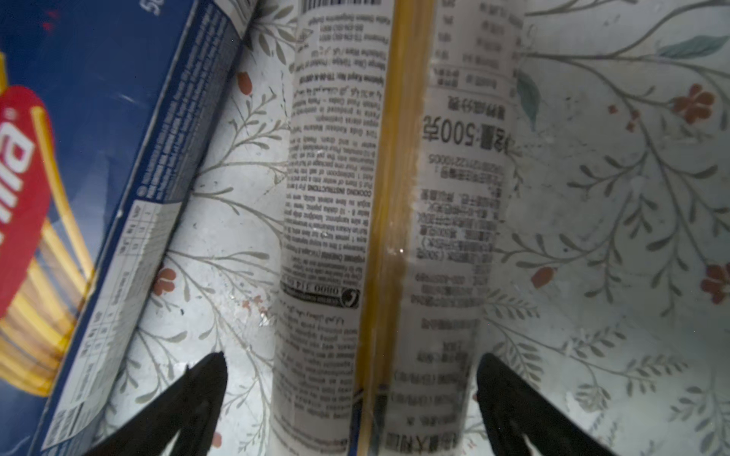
Seen from the camera, of the spot at (65,129) and the floral mat @ (592,236) the further one is the floral mat @ (592,236).
Along the camera's viewing axis, the dark-ended bag @ (335,178) is 9 centimeters out.
The distance between the lens and the spot at (153,136) is 9 centimeters.
Of the spot at (386,388) and the spot at (246,207), the camera is closer to the spot at (386,388).
Between the spot at (555,232) and the spot at (330,257), the greater distance from the camera belongs to the spot at (555,232).
